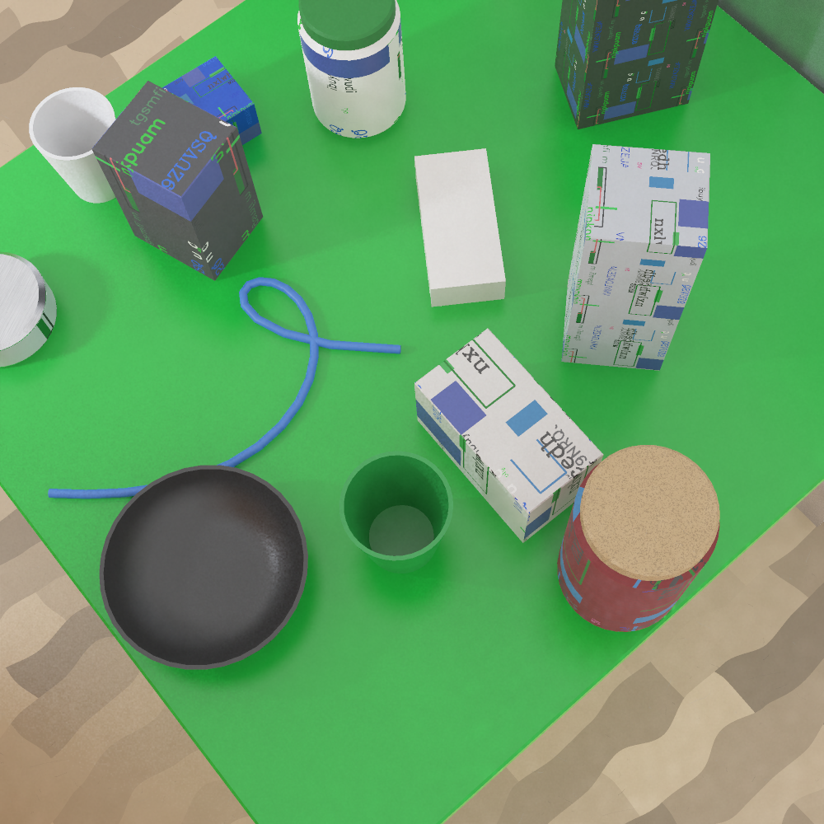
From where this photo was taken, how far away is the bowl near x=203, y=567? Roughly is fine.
About 858 mm.
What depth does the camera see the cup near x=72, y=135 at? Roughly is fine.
I'd say 959 mm.
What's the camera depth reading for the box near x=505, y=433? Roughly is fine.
The depth is 813 mm.
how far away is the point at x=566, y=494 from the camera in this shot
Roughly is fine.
828 mm.
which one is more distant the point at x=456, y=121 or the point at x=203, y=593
It's the point at x=456, y=121.
